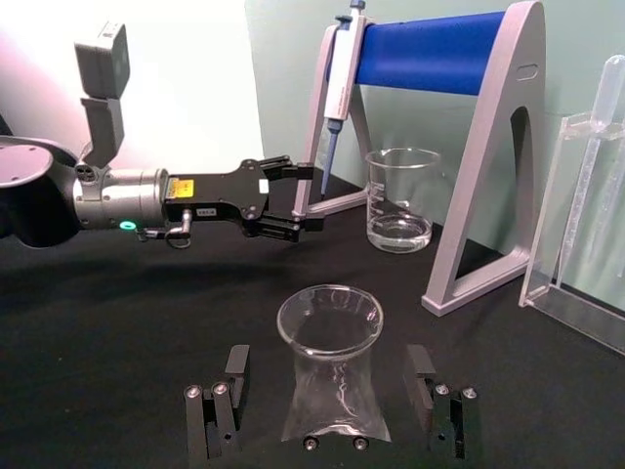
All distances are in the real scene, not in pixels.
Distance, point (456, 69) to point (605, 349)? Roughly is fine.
Roughly 279 mm
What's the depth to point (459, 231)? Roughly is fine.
Roughly 353 mm
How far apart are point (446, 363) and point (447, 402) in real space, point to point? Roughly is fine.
Roughly 211 mm
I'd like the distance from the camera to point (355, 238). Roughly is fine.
Roughly 540 mm
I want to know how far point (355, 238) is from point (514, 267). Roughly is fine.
Roughly 201 mm
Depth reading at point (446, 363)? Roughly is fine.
Roughly 325 mm
